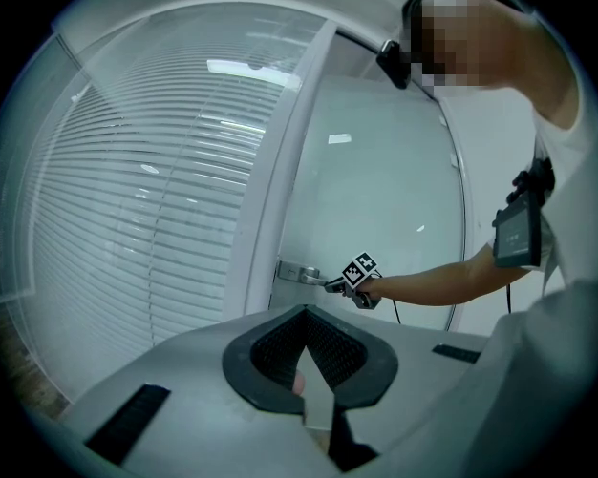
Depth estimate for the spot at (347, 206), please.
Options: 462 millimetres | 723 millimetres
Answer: 723 millimetres
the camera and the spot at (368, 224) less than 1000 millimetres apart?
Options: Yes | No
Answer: Yes
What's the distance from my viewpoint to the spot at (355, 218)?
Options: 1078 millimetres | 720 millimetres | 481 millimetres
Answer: 720 millimetres
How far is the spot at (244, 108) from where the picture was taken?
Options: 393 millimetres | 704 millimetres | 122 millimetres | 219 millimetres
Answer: 219 millimetres
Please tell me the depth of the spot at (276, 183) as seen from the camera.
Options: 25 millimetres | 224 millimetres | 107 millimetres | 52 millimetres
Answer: 224 millimetres
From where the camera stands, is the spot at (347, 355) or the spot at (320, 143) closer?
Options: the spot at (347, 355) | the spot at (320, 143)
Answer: the spot at (347, 355)
